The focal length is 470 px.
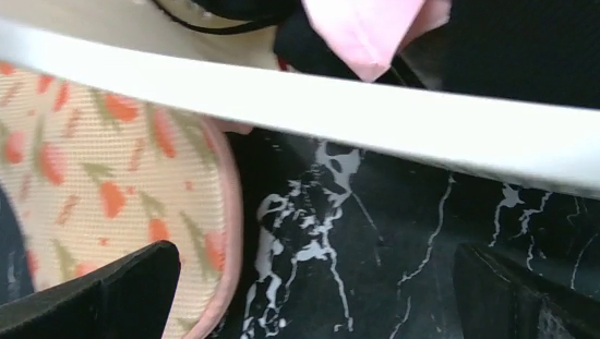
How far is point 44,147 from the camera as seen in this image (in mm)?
328

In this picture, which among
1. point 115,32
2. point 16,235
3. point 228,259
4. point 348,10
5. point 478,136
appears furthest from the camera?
point 16,235

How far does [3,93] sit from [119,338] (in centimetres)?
31.0

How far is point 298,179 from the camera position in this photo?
0.273m

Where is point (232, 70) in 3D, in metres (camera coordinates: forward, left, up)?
(0.096, 0.013, 0.019)

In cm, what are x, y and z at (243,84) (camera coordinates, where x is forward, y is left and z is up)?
(9.4, 1.1, 1.6)

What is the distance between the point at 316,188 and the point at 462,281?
5.46 inches

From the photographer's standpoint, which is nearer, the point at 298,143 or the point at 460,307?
the point at 460,307

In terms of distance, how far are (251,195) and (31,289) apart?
23.0 cm

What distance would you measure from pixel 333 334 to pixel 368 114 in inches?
7.67

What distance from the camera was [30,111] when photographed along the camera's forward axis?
33.6cm

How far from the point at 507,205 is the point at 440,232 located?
34 mm

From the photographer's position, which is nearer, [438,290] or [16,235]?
[438,290]

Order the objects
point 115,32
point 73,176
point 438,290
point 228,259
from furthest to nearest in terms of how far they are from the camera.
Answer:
point 73,176, point 228,259, point 438,290, point 115,32

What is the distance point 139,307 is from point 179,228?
148 millimetres

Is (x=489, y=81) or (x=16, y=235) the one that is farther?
(x=16, y=235)

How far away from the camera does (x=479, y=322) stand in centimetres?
11.8

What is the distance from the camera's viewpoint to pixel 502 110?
0.067 m

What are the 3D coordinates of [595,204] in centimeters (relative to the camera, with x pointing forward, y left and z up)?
(19.1, -12.6, -1.5)

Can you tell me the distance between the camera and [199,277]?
253 mm

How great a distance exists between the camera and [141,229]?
0.283 metres

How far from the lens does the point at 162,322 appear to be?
136mm

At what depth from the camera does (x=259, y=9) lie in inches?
8.83
